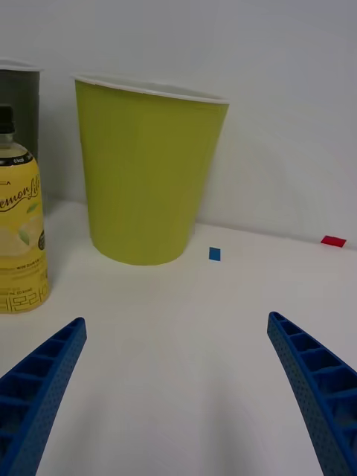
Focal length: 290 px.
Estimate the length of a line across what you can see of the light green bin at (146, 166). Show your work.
Real size ≈ 28.6 cm
Edges: (123, 261), (153, 84)
Apparent size = √((153 - 123)² + (261 - 84)²) = 180 px
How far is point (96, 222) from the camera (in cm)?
42.0
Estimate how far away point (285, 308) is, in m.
0.394
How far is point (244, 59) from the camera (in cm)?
43.9
